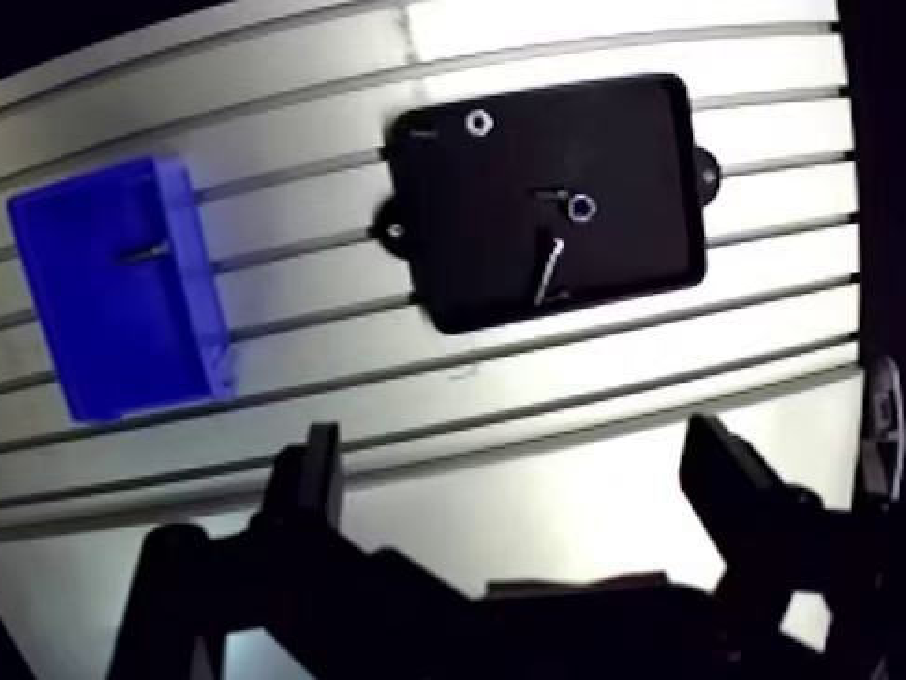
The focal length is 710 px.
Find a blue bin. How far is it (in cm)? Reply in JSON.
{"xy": [110, 342], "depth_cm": 48.5}
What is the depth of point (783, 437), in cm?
51.5
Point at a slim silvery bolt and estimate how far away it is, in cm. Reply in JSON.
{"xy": [551, 267], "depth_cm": 46.2}
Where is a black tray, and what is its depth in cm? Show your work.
Position in the image: (638, 174)
Opposite edges: (523, 92), (565, 312)
Size in the image = sqrt((565 - 523)**2 + (312 - 92)**2) = 224 px
Physical size ~ 15.1 cm
Distance = focal length * physical size / size in the image = 710 * 15.1 / 224 = 47.9 cm
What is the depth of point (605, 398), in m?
0.514
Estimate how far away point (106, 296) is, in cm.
47.3
